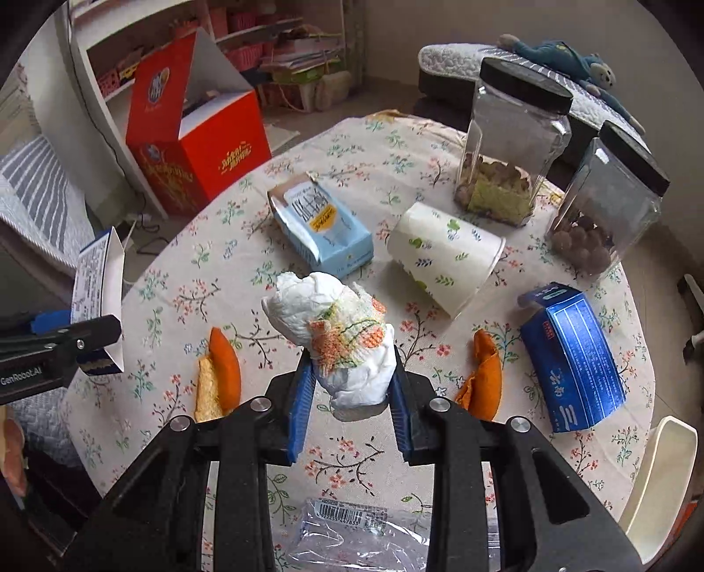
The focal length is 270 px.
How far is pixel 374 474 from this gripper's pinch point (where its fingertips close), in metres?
0.104

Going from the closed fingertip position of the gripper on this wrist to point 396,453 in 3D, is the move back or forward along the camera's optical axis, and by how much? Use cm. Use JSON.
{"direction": "forward", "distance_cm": 4.0}

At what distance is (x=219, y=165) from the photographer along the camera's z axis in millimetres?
538

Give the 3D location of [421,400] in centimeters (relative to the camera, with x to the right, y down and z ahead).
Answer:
(2.3, 3.7, 8.3)

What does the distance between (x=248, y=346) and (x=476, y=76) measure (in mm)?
582

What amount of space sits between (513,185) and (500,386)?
0.199m

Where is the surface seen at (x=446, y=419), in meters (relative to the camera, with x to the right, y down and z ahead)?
(0.028, 0.039, 0.070)

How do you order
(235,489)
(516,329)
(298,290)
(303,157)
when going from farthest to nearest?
(303,157) > (516,329) > (298,290) > (235,489)

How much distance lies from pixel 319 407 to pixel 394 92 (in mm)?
1307

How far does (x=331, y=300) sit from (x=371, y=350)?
2.3 cm

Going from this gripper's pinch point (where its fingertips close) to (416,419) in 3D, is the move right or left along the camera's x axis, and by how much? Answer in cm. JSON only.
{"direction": "right", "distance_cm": 1.8}

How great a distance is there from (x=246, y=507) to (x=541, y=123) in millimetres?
294

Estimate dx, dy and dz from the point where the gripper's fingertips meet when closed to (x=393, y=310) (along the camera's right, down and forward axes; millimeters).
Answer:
(33, -18, 98)

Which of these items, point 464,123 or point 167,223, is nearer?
point 464,123

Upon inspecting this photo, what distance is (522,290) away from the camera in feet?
0.748

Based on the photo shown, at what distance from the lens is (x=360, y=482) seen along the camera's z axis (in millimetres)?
160

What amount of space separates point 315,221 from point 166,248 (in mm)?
201

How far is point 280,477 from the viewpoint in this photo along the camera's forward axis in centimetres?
16.1

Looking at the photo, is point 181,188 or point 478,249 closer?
point 478,249

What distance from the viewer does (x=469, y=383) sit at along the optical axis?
181 mm

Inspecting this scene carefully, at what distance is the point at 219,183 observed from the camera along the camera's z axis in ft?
1.854

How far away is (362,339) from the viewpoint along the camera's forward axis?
0.317ft

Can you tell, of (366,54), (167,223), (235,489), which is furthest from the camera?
(366,54)

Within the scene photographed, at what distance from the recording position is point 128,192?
761 mm

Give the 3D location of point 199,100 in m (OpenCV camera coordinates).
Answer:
(-0.434, -0.530, 0.542)

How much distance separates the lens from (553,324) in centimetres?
17.2

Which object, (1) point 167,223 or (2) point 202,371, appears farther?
(1) point 167,223
